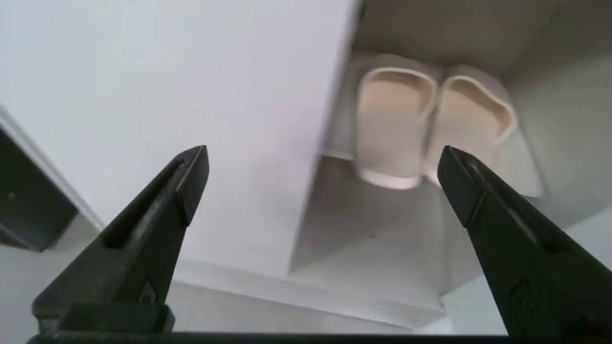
How much distance lies between the spot @ (394,124) and the spot at pixel (365,103), point to point in millimeters? Just the number.
=> 44
How much distance separates the camera from the spot @ (394,124) in millimeters? Just the number.
=> 373
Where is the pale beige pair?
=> The pale beige pair is on a shelf inside the white cabinet.
Say the depth of the spot at pixel (450,42). Answer in millimeters. Just the number.
=> 462
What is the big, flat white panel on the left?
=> It looks like a cabinet door.
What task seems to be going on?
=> Handling footwear at a cabinet
